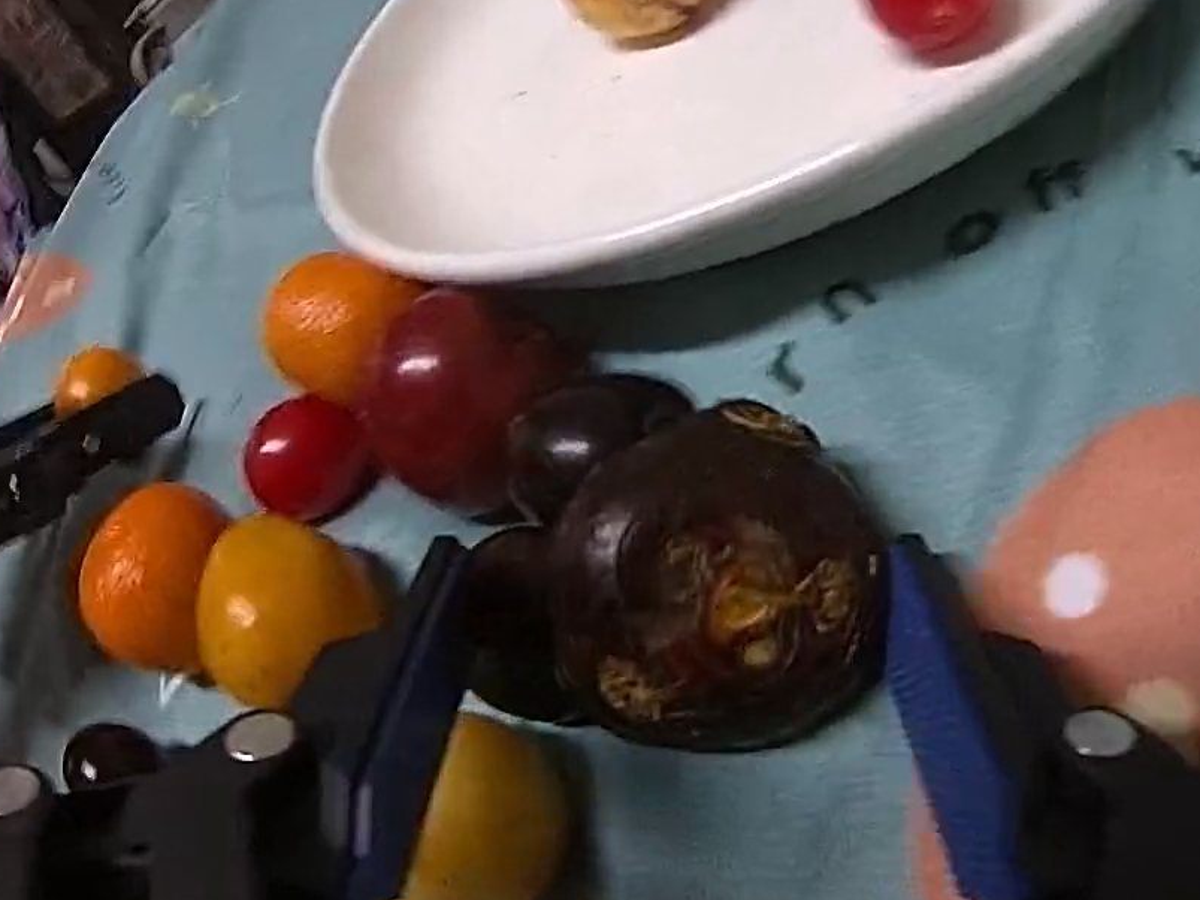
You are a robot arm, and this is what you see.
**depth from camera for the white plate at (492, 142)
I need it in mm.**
248 mm.

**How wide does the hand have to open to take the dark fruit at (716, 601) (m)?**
0.043 m.

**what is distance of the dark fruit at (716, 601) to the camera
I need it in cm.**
10.2 cm.

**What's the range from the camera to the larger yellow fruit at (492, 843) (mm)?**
107 mm.

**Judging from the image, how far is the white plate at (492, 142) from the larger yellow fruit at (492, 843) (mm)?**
188 mm.

